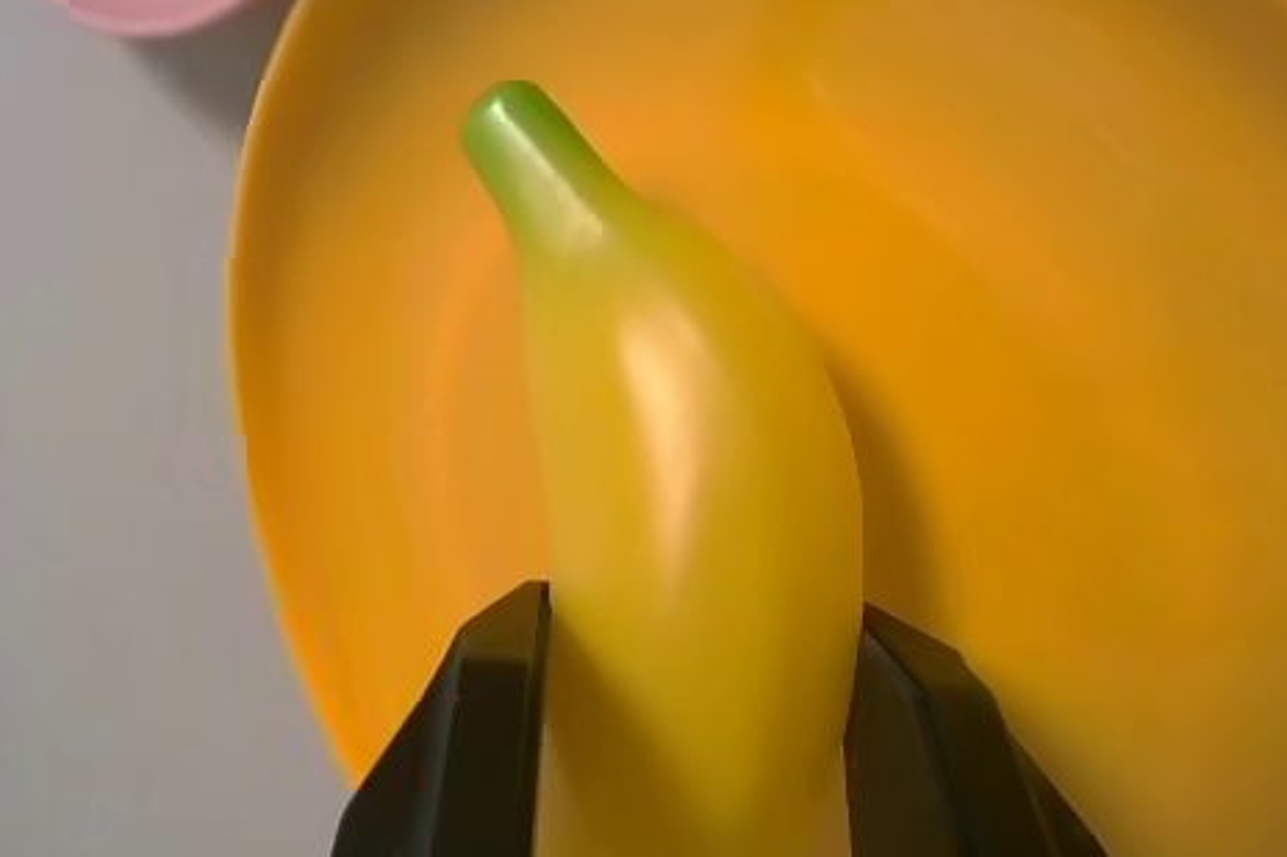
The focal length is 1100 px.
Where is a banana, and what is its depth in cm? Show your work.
Location: (692, 431)
Endpoints: (553, 581), (860, 560)
Apparent size = √((860 - 553)² + (581 - 560)²) = 308 px
Real size ≈ 3.1 cm
Depth = focal length × real size / apparent size = 1100 × 3.1 / 308 = 11.1 cm
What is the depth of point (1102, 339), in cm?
11.0
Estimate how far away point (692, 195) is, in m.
0.137
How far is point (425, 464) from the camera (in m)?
0.187
